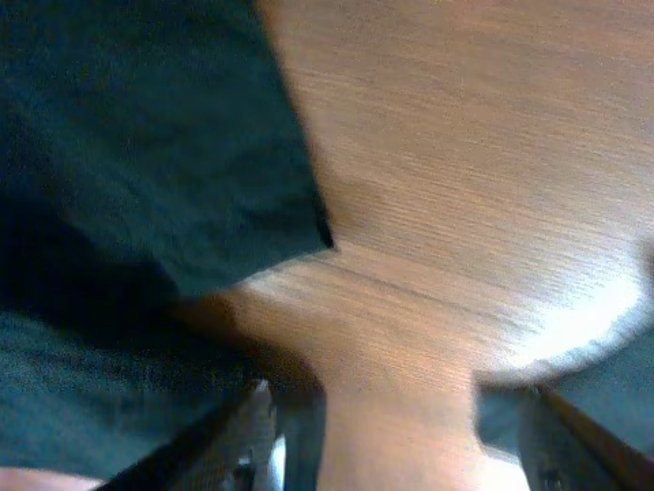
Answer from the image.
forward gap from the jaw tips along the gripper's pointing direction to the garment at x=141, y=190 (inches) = 6.2
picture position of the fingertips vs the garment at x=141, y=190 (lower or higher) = lower
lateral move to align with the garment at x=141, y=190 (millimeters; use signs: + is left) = 140
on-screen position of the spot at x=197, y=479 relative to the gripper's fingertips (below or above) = below
